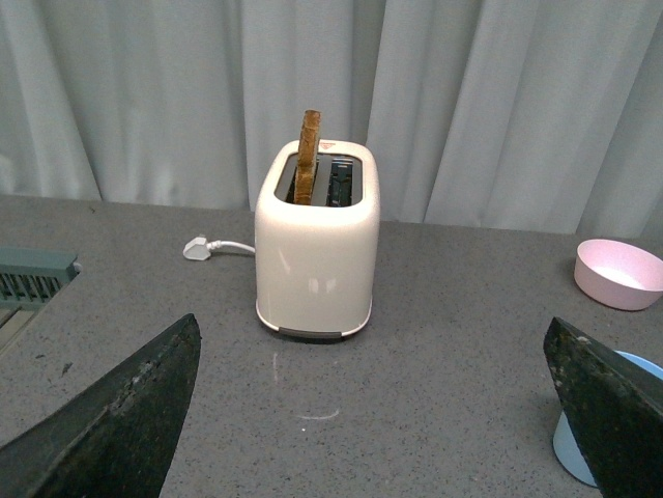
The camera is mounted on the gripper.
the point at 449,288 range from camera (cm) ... 56.6
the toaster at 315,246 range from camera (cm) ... 39.2
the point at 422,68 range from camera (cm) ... 57.9
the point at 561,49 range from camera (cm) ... 54.8
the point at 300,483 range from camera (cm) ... 33.8
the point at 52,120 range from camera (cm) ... 64.9
